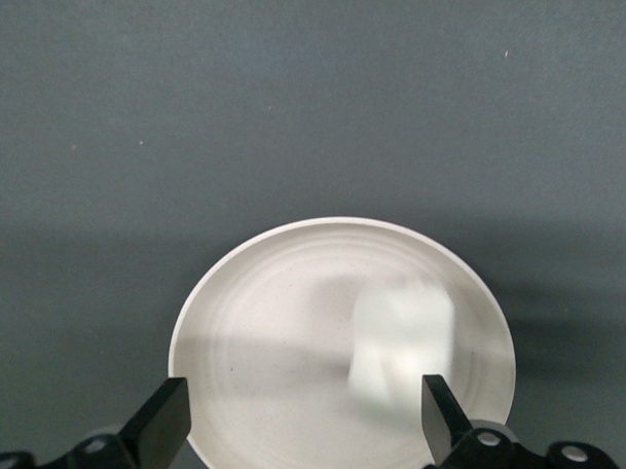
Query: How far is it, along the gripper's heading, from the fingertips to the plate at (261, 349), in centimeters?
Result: 8.4
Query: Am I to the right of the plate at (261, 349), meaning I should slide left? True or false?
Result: True.
